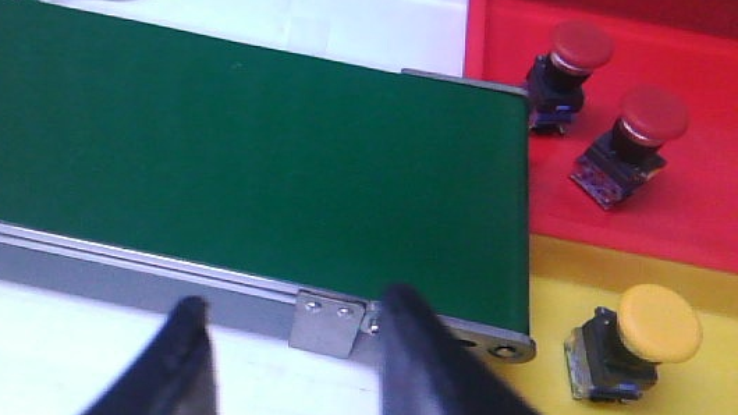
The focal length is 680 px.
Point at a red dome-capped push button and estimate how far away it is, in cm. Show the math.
Location: (581, 46)
Opposite edges: (552, 48), (613, 48)
Span in pixels = 613 - 552 = 61 px
Physical span: about 3.7 cm
Distance from the camera = focal length * physical span / span in pixels = 680 * 3.7 / 61 = 41.2 cm
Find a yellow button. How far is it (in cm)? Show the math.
Location: (659, 325)
Opposite edges: (618, 323), (699, 323)
Span in pixels = 699 - 618 = 81 px
Physical span: about 3.7 cm
Distance from the camera = focal length * physical span / span in pixels = 680 * 3.7 / 81 = 31.1 cm
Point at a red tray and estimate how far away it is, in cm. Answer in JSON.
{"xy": [671, 27], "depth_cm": 54.3}
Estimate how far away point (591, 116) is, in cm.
49.0
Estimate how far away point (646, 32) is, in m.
0.543
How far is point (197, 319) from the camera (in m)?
0.098
